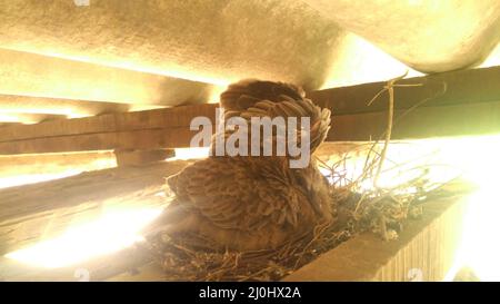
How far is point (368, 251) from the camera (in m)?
0.234
